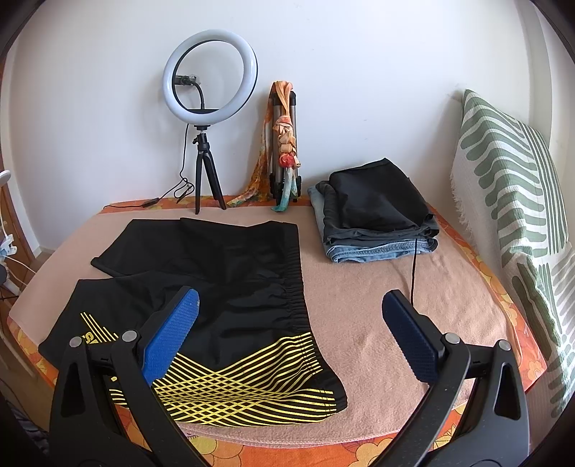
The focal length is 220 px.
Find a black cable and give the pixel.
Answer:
(413, 266)

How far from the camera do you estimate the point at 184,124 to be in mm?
527

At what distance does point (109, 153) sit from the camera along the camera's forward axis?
530mm

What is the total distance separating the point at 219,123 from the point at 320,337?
22.51 inches

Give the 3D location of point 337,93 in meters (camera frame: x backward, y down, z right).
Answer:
(-0.500, -0.364, 0.132)

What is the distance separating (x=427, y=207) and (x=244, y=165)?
1.637ft

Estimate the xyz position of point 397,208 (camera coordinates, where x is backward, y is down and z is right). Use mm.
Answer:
(-399, -44, 215)

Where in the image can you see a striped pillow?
(510, 200)

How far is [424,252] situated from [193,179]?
65.3 centimetres

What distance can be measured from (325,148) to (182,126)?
1.353ft

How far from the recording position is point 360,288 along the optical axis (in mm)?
347

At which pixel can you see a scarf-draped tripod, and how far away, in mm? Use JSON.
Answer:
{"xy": [283, 143], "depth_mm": 480}

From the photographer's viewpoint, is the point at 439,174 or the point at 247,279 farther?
the point at 439,174

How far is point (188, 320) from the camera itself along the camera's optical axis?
94 mm

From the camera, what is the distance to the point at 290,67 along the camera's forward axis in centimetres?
46.1

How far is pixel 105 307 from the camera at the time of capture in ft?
0.859

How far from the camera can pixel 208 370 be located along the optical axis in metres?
0.219

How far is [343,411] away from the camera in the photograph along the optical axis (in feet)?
0.602

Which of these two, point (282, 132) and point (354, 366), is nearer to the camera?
point (354, 366)

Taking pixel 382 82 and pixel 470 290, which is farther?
pixel 382 82
